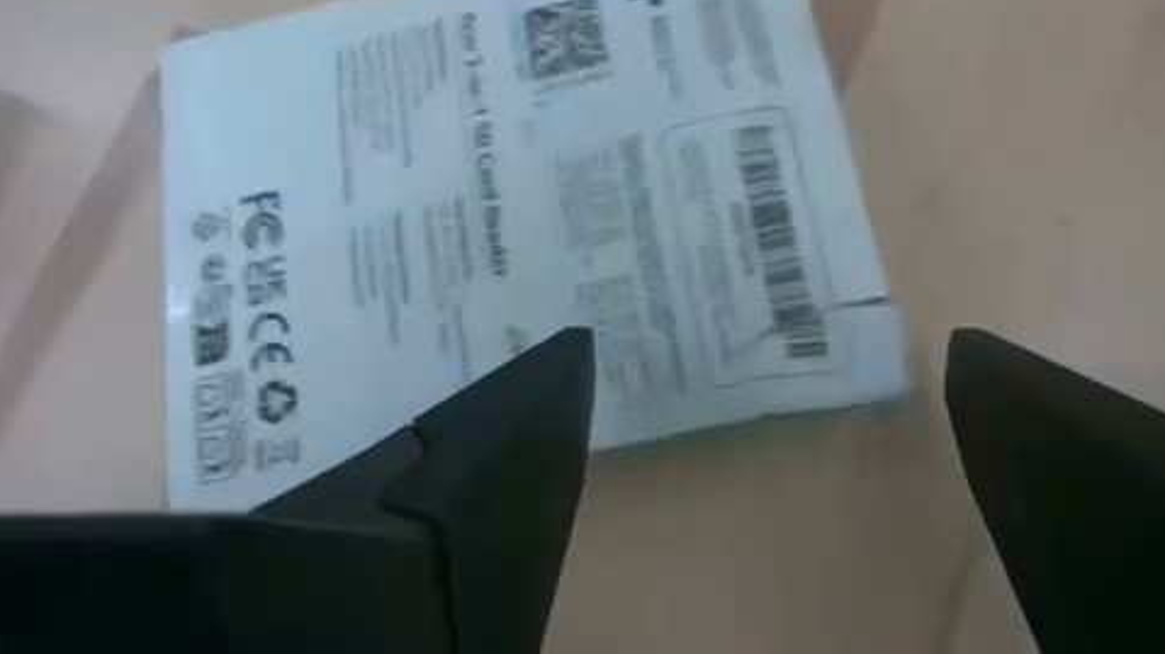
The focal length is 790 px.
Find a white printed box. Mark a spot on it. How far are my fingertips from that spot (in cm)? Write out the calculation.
Where the fingertips would meet: pixel (775, 355), depth ≈ 10.9 cm
White printed box: pixel (526, 166), depth ≈ 12.4 cm
Forward = object depth - fingertip depth = 12.4 - 10.9 = 1.5 cm
Right of the fingertips ≈ -3.8 cm
Down from the fingertips ≈ -2.7 cm
Distance = √(forward² + right² + down²) = √(1.5² + (-3.8)² + (-2.7)²) = 4.9 cm
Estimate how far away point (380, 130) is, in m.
0.13
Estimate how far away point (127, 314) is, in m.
0.14
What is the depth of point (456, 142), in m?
0.13
